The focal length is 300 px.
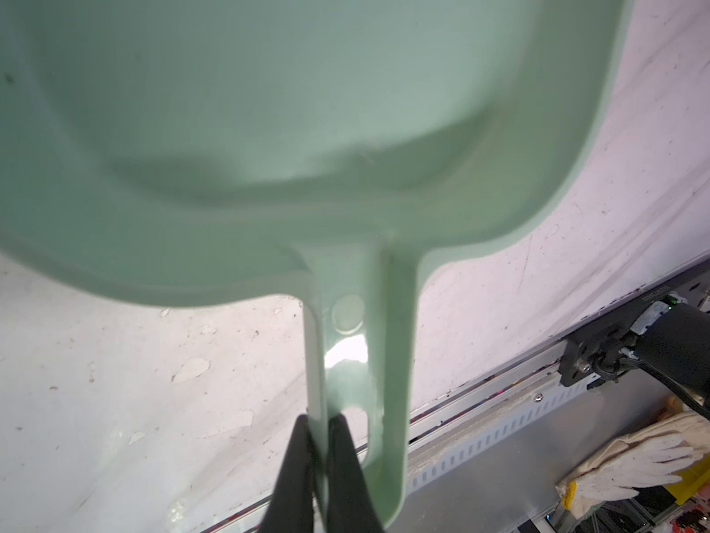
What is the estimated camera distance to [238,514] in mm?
209

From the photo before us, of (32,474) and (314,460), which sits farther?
(32,474)

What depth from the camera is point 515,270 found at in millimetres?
211

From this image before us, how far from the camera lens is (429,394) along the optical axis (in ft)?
0.780

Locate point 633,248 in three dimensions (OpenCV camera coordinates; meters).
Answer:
(0.221, -0.013, 0.267)

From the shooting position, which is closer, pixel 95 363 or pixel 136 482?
pixel 95 363

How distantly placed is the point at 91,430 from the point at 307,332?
13.7 cm

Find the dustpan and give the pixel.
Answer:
[227, 116]

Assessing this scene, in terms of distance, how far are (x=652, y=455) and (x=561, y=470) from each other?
0.156 m

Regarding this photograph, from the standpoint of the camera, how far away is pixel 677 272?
330mm

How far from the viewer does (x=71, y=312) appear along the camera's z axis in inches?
3.99

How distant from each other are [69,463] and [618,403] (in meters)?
0.602

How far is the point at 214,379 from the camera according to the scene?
5.67 inches

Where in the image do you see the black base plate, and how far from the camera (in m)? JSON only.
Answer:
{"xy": [651, 296], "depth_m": 0.322}

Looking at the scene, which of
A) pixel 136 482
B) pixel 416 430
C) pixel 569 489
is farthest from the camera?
pixel 569 489

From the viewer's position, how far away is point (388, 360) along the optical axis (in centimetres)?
8.4

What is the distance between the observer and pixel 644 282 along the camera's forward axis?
1.006 feet

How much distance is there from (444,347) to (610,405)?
1.257 ft

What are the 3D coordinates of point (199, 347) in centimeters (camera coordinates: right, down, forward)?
(-7.2, 3.5, 13.2)
